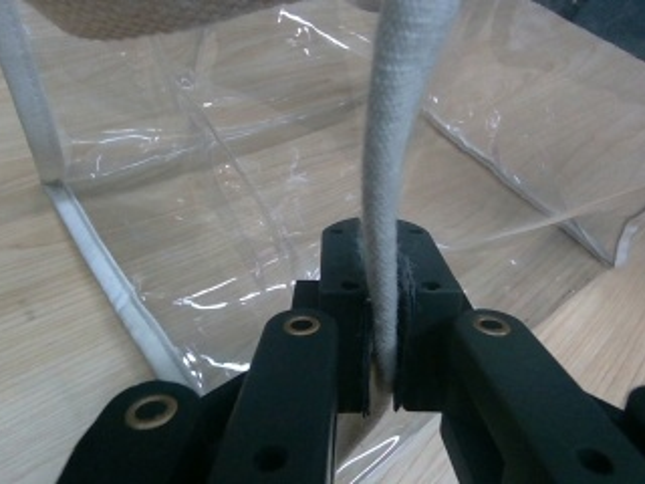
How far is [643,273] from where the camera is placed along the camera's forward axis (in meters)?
0.26

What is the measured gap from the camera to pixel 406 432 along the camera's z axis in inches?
7.01

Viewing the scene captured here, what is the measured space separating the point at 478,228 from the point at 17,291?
0.779 feet

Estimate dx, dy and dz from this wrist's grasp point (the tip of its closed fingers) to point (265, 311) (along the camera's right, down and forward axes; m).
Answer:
(-0.038, 0.025, 0.089)

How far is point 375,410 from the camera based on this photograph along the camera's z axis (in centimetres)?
8.5

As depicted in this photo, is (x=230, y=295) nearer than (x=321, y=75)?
Yes

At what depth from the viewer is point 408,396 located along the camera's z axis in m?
0.08

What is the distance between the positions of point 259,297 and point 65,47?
0.23 m

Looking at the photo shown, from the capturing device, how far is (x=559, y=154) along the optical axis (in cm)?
32.7

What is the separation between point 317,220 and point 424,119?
0.14m

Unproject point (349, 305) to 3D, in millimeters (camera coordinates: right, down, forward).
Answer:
(5, 12, 83)

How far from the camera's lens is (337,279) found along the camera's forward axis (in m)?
0.09

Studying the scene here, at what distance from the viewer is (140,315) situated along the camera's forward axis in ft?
0.63

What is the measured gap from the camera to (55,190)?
0.740 feet

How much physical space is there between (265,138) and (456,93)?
0.17m

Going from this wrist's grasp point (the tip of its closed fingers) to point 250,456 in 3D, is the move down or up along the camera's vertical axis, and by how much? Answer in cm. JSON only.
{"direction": "down", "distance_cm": 1.7}

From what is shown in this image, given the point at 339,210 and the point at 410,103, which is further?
the point at 339,210

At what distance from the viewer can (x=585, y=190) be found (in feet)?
0.99

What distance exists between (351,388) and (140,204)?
0.614 feet

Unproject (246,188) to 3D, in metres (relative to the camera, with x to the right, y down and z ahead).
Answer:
(-0.043, -0.031, 0.252)

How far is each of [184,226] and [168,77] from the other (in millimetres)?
135

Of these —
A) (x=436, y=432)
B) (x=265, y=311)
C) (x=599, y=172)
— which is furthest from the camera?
(x=599, y=172)

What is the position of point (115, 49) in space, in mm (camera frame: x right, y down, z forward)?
(-145, -135, 308)

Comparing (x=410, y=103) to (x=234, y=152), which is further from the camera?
(x=234, y=152)

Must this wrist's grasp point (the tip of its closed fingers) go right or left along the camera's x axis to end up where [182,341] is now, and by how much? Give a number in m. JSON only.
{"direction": "left", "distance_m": 0.071}

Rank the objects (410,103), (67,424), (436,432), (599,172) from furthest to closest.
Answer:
(599,172) → (436,432) → (67,424) → (410,103)

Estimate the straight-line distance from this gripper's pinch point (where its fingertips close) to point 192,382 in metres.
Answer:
0.10
